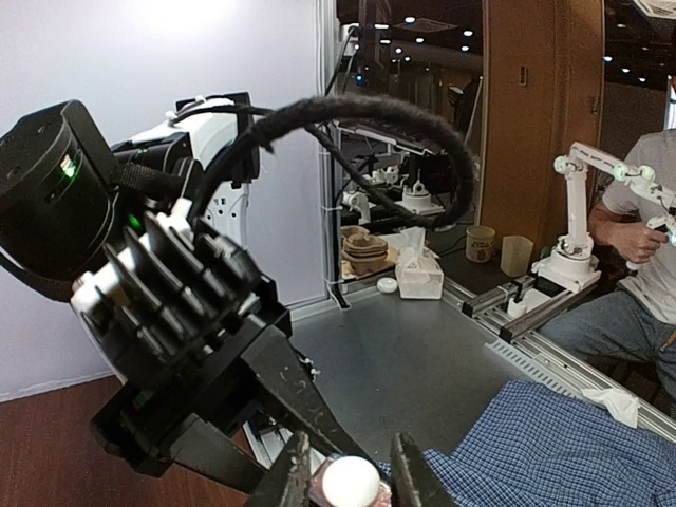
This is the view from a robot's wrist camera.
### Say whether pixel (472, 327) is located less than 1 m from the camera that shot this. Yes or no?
Yes.

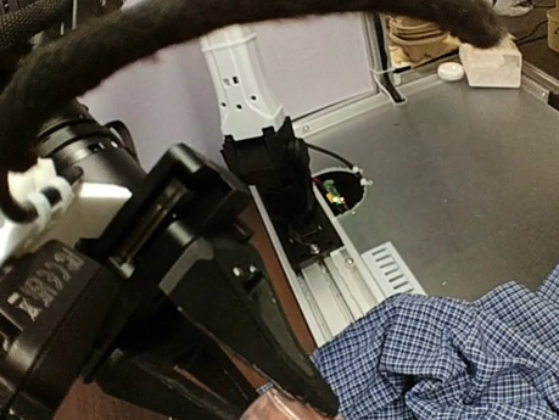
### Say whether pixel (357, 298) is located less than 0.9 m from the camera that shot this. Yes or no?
Yes.

